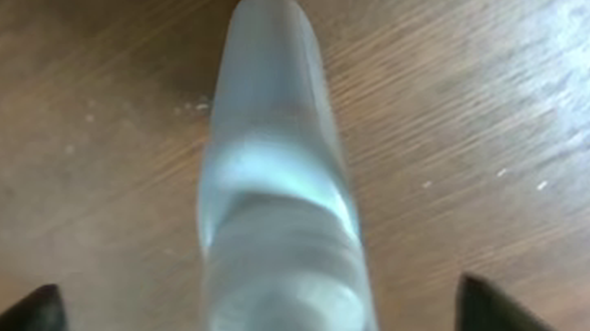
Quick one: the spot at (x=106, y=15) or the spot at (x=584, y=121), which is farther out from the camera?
The spot at (x=584, y=121)

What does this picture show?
A blurry close-up shows a long, pale grey, shiny object over a brown wood-grain surface, with dark shapes at the two bottom corners.

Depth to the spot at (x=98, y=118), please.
7.6 inches

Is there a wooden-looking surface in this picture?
Yes, there is.

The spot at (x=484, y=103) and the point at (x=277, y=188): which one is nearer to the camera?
The point at (x=277, y=188)

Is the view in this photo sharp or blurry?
Blurry.

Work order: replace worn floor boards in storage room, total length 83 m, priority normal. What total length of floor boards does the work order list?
The work order lists a total length of 83 m.

